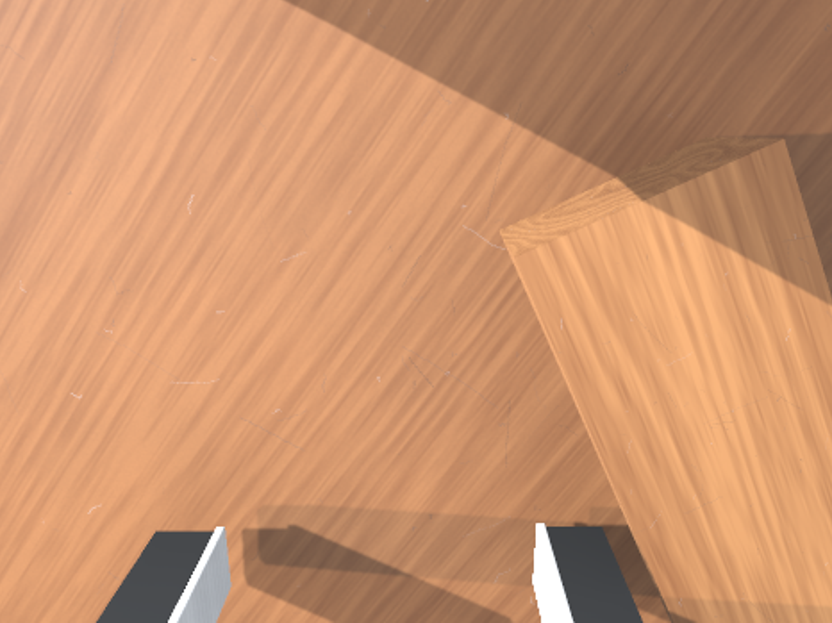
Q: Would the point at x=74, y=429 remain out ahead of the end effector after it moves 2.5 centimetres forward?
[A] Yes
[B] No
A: B
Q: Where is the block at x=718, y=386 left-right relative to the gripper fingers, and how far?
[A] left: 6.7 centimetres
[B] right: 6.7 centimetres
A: B
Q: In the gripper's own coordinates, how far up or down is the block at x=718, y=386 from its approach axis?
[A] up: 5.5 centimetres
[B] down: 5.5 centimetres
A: A
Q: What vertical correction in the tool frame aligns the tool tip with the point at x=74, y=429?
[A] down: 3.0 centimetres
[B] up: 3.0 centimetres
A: B
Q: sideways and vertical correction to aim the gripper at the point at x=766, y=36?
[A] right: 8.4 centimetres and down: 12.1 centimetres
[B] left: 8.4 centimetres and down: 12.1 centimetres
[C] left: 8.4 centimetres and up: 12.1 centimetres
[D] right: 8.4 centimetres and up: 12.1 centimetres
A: D
